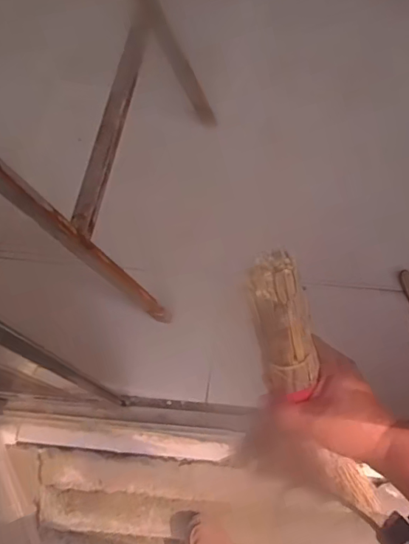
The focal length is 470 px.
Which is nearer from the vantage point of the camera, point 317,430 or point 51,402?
point 317,430

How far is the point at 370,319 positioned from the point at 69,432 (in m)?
0.758

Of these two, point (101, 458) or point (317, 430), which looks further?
point (101, 458)

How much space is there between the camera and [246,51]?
191.7cm

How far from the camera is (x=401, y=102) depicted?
1628mm

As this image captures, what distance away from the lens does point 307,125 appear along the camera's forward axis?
190.4 centimetres

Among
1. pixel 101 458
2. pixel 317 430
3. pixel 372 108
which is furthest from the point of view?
pixel 372 108

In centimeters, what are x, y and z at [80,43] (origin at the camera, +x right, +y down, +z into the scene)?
(-46.5, -89.3, 190.4)

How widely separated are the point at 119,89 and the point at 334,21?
1.197m

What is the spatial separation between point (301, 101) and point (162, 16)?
0.987 m

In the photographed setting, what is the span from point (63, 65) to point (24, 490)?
1.551 m

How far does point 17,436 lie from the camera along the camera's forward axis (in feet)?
3.760

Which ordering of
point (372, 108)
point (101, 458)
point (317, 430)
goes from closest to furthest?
point (317, 430), point (101, 458), point (372, 108)

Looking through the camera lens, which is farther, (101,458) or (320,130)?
(320,130)

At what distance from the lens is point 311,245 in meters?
1.393

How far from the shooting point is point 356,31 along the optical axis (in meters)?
1.685

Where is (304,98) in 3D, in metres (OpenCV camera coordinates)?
(0.417, -0.706, 1.873)

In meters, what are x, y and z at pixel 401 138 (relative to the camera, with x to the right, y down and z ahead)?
(0.738, -0.495, 1.669)

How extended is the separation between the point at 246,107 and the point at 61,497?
61.80 inches

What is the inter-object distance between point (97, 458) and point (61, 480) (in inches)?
3.49

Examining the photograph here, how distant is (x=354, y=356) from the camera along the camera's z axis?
1101 mm

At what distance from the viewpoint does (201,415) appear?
1111 millimetres

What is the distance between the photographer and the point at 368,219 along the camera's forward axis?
128.9 centimetres
